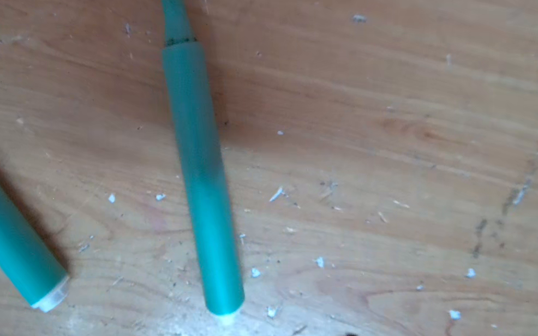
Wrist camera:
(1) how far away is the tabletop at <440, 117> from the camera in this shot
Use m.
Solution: 0.153
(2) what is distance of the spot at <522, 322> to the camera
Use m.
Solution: 0.176
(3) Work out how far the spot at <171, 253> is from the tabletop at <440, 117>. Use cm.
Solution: 11.9
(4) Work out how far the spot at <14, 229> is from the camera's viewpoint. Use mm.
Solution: 126
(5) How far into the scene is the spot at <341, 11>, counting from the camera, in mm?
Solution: 139
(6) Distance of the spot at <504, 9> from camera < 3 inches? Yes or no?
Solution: no
